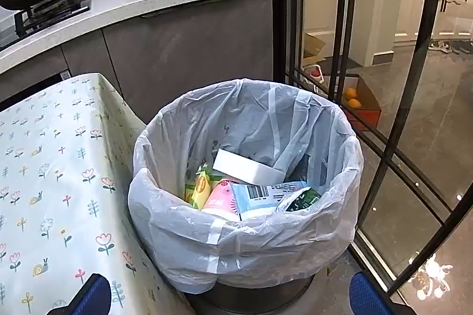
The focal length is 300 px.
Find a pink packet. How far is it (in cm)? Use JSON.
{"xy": [222, 198], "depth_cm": 40.6}
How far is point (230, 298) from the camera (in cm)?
44.2
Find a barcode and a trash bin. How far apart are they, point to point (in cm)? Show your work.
Barcode: pixel (255, 190), depth ≈ 40.1 cm
Trash bin: pixel (243, 236), depth ≈ 23.6 cm
Offset in the image plane ≈ 4.4 cm
Depth offset = 40.1 - 23.6 = 16.5 cm
Distance = √(offset in the image plane² + depth offset²) = √(4.4² + 16.5²) = 17.1 cm
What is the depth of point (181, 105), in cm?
37.8
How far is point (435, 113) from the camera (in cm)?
51.2
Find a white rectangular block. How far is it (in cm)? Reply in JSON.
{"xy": [248, 167], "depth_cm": 40.2}
